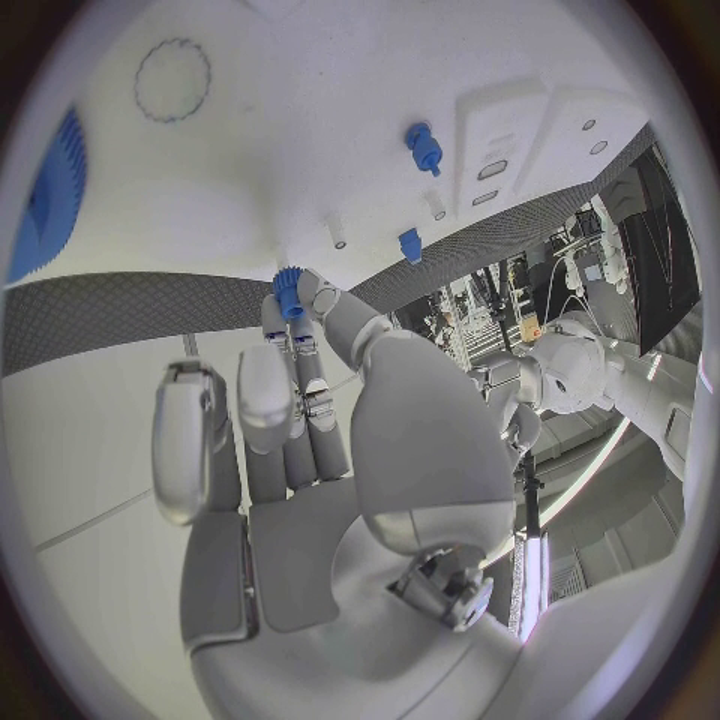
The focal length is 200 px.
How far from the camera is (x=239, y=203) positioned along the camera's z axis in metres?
0.07

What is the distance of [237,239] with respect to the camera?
0.10 m

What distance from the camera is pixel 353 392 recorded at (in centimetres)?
116.1

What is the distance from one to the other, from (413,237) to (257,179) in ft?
0.46

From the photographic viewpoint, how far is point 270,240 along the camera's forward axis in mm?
112

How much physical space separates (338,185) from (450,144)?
0.07 metres

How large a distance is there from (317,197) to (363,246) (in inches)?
3.10

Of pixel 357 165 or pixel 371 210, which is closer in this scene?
pixel 357 165

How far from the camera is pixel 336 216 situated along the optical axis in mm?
118

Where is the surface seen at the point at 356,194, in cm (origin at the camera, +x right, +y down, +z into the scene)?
(0.1, -7.8, 10.5)

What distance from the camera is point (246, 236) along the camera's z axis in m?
0.10

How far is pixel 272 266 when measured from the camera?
139 millimetres

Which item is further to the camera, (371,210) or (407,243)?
(407,243)

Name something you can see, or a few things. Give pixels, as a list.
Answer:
- large blue gear (59, 173)

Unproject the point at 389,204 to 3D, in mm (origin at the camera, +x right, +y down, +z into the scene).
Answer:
(24, -86, 125)

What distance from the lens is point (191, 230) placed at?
7.1 cm

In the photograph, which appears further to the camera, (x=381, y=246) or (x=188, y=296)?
(x=381, y=246)

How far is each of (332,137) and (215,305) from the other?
0.15m
